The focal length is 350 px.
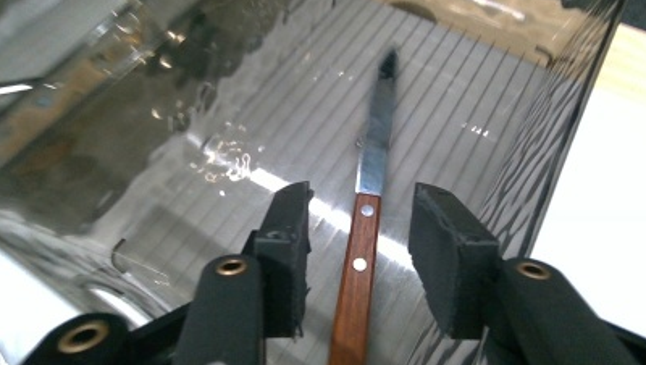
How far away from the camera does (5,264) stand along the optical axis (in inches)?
3.92

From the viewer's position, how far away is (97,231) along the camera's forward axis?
18.2 centimetres

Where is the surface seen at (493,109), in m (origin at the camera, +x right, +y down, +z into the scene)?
(0.104, -0.045, 0.212)

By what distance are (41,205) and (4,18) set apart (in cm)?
18.1

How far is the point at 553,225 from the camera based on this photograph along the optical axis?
0.179m

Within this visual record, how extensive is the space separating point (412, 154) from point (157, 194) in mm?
142

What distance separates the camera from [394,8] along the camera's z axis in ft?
0.820

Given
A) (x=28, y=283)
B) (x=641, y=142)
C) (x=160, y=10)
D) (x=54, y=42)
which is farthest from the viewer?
(x=54, y=42)

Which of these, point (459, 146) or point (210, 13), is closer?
point (210, 13)

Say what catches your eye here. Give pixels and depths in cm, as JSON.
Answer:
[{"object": "wooden-handled table knife", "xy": [364, 251], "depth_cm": 17.0}]

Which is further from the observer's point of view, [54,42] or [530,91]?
[54,42]

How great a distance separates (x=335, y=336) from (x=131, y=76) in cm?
14.6

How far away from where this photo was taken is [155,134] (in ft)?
0.569

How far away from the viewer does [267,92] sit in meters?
0.216

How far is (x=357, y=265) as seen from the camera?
0.549ft

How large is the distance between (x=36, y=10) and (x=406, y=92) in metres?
0.266

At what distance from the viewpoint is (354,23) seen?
0.243m

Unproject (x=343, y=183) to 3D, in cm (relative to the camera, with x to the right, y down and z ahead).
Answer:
(1.1, 0.0, 19.1)
